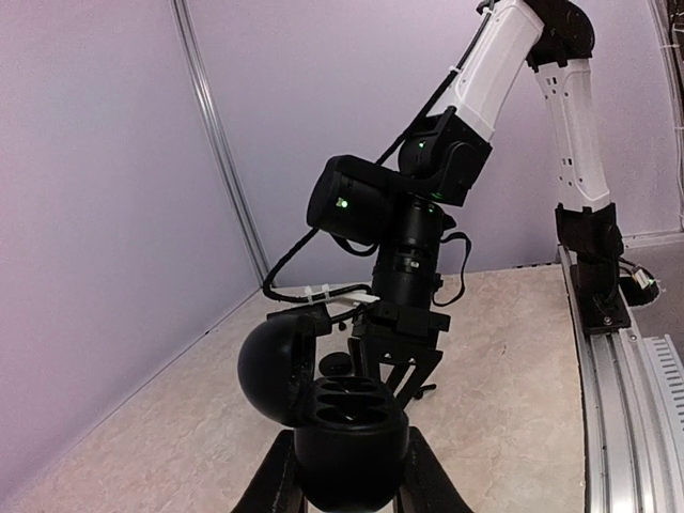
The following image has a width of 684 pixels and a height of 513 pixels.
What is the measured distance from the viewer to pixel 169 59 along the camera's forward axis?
0.777 meters

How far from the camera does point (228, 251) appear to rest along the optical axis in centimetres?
92.4

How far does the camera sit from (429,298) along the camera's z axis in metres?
0.326

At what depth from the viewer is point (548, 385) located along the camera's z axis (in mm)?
368

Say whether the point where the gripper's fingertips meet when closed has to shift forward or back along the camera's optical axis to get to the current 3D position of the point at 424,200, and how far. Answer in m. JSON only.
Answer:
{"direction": "forward", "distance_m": 0.232}

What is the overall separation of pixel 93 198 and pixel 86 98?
0.208 m

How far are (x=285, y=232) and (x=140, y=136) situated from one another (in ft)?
1.404

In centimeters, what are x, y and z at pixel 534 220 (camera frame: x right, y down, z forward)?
(37.5, -7.2, 67.2)

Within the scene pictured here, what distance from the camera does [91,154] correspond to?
1.985 feet

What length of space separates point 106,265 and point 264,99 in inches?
19.98

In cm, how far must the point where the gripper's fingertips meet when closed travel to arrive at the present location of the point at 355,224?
23.8

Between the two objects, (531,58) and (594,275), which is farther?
(594,275)

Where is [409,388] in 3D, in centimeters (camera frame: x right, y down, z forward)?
(5.7, 11.1, 30.4)

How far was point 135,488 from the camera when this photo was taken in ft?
1.211

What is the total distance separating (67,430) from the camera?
0.497 metres

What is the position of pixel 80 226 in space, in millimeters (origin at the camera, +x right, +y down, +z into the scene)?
(-486, -58, 582)

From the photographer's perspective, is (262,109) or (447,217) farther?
(262,109)

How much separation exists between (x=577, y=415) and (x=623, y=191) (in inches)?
19.34

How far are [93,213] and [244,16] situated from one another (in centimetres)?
56.0

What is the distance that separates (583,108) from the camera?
368 millimetres

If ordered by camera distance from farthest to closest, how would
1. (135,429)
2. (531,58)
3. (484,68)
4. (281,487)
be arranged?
(135,429)
(531,58)
(484,68)
(281,487)

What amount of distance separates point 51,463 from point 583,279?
2.979 feet

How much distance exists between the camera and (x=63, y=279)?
0.544 m

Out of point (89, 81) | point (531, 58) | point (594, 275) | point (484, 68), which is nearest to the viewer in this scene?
point (484, 68)

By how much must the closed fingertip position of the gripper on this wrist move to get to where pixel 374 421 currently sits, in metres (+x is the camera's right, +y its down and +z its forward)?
(0.005, -0.018, -0.024)

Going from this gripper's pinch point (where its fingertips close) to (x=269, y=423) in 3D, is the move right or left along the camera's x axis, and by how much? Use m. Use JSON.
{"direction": "left", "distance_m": 0.096}
